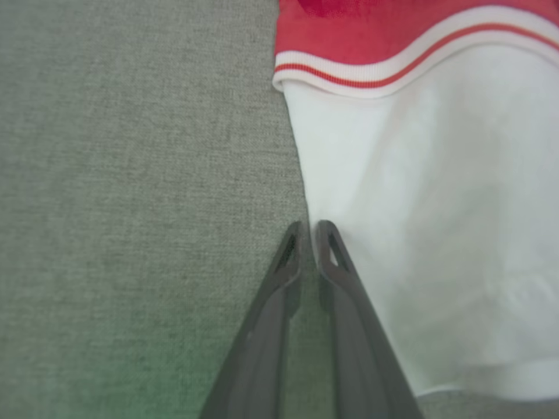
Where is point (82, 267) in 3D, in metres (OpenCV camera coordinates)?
(-0.063, 0.019, 0.095)

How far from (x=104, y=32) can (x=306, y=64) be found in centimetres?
9.0

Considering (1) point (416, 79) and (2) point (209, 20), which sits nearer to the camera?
(1) point (416, 79)

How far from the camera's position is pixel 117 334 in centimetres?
8.9

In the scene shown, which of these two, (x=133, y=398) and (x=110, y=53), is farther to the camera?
(x=110, y=53)

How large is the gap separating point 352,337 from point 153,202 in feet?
0.266

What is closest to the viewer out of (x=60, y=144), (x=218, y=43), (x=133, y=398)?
(x=133, y=398)

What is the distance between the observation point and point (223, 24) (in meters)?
0.139

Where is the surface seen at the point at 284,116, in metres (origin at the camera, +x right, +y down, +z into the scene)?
(0.002, -0.040, 0.123)

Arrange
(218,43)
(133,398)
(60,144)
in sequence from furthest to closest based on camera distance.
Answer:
(218,43) > (60,144) > (133,398)

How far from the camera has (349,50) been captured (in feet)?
0.418

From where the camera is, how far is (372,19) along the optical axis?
13.1 centimetres

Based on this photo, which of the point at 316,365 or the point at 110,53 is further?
the point at 110,53

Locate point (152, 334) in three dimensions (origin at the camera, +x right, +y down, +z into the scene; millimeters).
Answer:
(-40, 39, 90)

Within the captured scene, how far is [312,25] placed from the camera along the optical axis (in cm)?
13.2

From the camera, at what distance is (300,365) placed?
90 mm

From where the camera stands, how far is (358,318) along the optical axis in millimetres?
63

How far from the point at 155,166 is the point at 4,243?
0.053 meters

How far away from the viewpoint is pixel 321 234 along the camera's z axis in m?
0.095

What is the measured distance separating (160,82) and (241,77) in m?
0.033

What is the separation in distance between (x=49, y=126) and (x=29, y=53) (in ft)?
0.132

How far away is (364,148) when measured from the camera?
0.117 meters

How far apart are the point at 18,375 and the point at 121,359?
2.9 cm
